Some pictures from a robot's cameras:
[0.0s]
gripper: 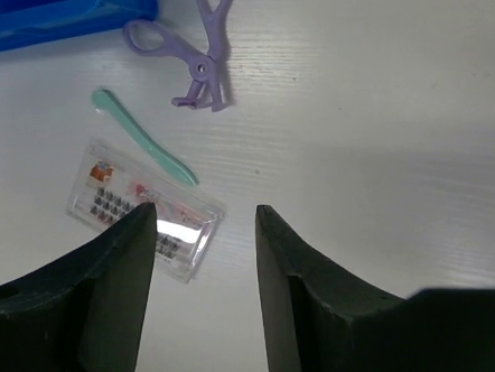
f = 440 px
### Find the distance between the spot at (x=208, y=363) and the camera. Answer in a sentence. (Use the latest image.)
Seen from the camera, the spot at (x=208, y=363) lies at a depth of 14.4 in.

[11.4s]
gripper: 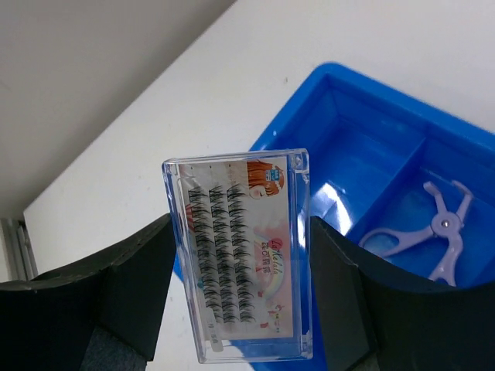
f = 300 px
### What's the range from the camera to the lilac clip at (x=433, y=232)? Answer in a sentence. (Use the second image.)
Measured from the camera, the lilac clip at (x=433, y=232) is 8.4 in away.

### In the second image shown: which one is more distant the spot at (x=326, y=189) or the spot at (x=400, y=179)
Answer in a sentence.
Of the spot at (x=326, y=189) and the spot at (x=400, y=179), the one sitting further away is the spot at (x=326, y=189).

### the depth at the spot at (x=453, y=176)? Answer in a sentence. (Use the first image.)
The distance from the camera to the spot at (x=453, y=176) is 11.2 in.

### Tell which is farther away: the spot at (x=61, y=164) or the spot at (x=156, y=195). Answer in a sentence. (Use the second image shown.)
In terms of distance to the camera, between the spot at (x=61, y=164) and the spot at (x=156, y=195) the larger belongs to the spot at (x=61, y=164).

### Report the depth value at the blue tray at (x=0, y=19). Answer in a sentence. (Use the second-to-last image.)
From where the picture was taken, the blue tray at (x=0, y=19) is about 9.7 in away.

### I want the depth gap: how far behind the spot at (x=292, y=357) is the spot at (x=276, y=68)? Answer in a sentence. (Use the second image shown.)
Along the optical axis, the spot at (x=276, y=68) is offset behind the spot at (x=292, y=357) by 7.3 in.

